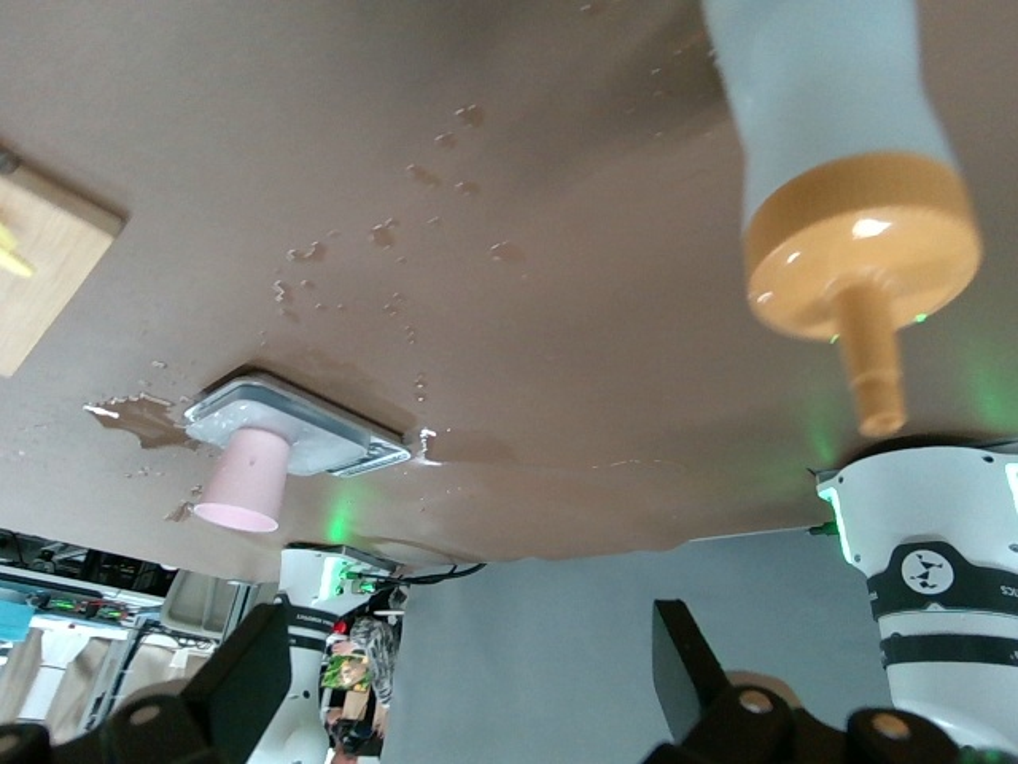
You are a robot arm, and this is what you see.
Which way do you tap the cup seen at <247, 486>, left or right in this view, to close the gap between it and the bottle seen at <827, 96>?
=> right
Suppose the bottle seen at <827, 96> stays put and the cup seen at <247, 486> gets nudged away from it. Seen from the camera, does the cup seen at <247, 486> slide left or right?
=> left
